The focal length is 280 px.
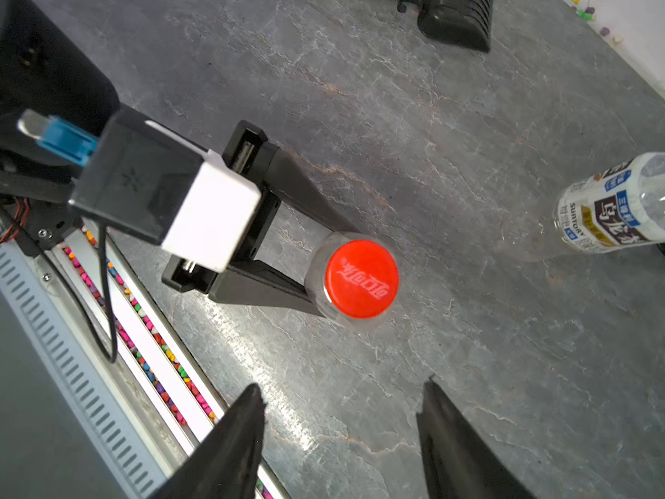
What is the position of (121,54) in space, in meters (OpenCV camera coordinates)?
(-0.295, -0.254, 0.392)

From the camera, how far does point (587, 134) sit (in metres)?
0.380

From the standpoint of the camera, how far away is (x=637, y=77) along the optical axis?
393 millimetres

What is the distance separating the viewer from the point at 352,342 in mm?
344

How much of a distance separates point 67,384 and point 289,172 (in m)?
0.387

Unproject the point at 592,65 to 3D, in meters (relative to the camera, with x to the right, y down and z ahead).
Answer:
(0.384, -0.253, 0.394)

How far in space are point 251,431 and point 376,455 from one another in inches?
12.00

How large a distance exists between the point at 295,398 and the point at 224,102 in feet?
1.217

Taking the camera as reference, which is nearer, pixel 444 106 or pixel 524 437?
pixel 524 437

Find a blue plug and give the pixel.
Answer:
(67, 140)

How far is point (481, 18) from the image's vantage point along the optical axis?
374 millimetres

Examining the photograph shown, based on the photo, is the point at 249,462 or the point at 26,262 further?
the point at 26,262

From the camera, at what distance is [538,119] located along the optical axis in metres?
0.382

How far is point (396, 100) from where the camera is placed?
38.4 cm

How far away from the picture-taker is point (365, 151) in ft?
1.228

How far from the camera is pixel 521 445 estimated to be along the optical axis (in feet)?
1.081

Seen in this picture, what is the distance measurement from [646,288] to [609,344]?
0.087 meters

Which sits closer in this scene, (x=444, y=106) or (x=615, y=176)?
(x=615, y=176)
